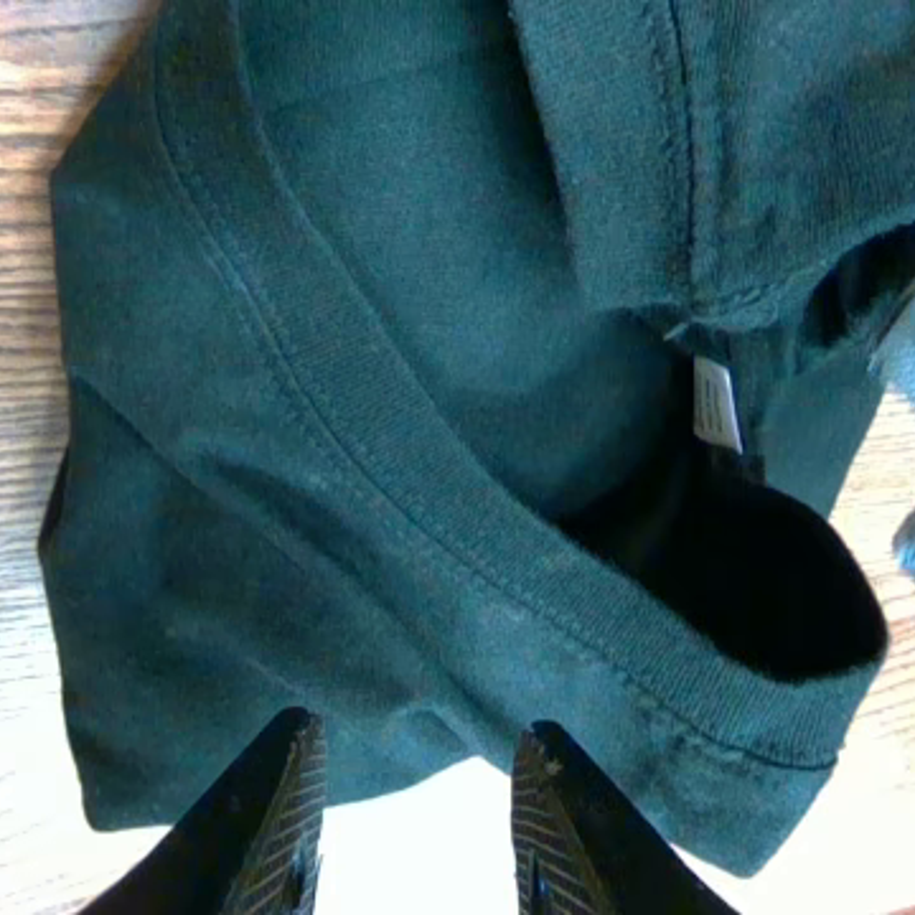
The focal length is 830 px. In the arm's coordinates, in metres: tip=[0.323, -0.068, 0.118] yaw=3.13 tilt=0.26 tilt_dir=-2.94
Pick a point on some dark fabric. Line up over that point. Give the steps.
Dark fabric: at (402, 529)
Where the gripper would land: (327, 498)
Offset right in the picture: about 0.013 m
Offset up in the picture: about -0.006 m
Picture right, in the arm's axes = (cos(yaw), sin(yaw)) = (cos(3.13), sin(3.13)) = (-1.000, 0.012)
Picture up, in the arm's axes = (-sin(yaw), cos(yaw)) = (-0.012, -1.000)
Move = offset right * picture right + offset up * picture up = 0.013 * (-1.000, 0.012) + (-0.006) * (-0.012, -1.000) = (-0.013, 0.006) m
New position = tip + move = (0.323, -0.068) + (-0.013, 0.006) = (0.310, -0.062) m
Length of the move = sqrt((-0.013)^2 + 0.006^2) = 0.014 m
Lined up before moving (within 0.02 m)? 0.014 < 0.02, so yes
